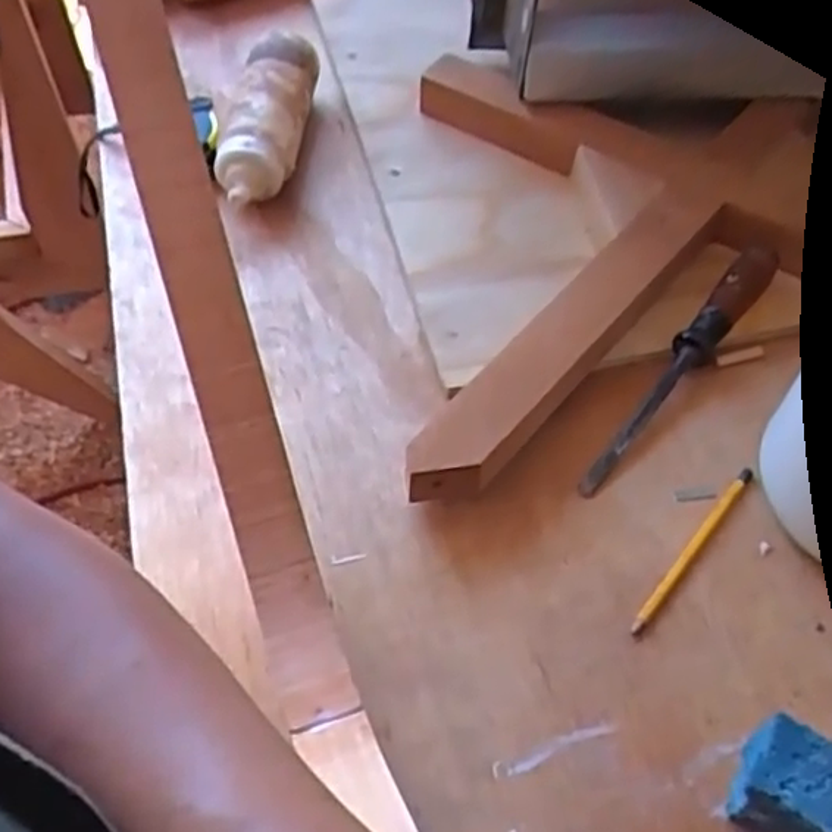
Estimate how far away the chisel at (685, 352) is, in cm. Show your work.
Edges: (770, 249), (579, 489)
Physical size parallel to the image plane ≈ 22.7 cm
Size in the image = √((770 - 579)² + (489 - 249)²) = 307 px
Focal length ≈ 890 px
Depth = focal length · physical size / size in the image = 890 · 22.7 / 307 = 65.8 cm
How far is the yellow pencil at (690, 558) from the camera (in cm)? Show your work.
Edges: (750, 469), (631, 634)
Physical size parallel to the image plane ≈ 13.6 cm
Size in the image = √((750 - 631)² + (634 - 469)²) = 203 px
Depth = focal length · physical size / size in the image = 890 · 13.6 / 203 = 59.6 cm
